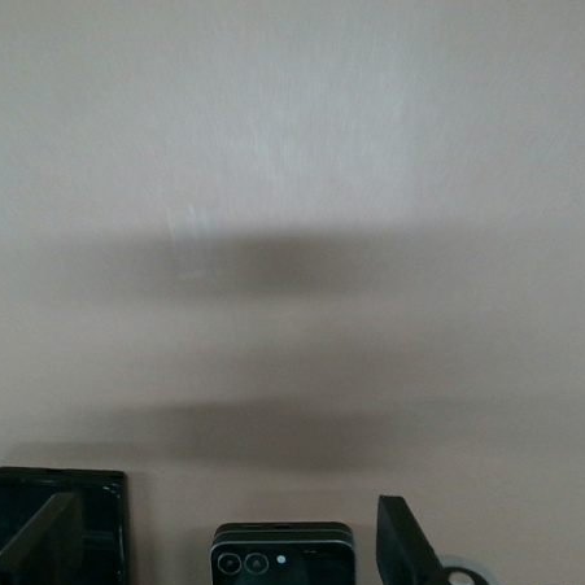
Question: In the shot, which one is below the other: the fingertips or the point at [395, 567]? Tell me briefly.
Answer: In the shot, the point at [395, 567] is below the fingertips.

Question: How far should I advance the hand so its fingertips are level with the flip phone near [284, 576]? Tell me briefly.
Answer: 0.071 m more.

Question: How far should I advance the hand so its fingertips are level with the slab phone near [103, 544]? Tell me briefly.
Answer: 0.082 m more.

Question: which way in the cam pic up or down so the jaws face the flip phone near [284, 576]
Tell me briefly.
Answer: Move the hand down.

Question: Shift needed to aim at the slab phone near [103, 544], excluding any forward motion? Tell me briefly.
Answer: 0.070 m left and 0.059 m down, roughly.

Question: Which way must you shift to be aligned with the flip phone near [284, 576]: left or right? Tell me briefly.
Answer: Easy: right.

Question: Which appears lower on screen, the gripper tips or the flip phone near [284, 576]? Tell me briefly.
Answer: The flip phone near [284, 576] is lower in the image.

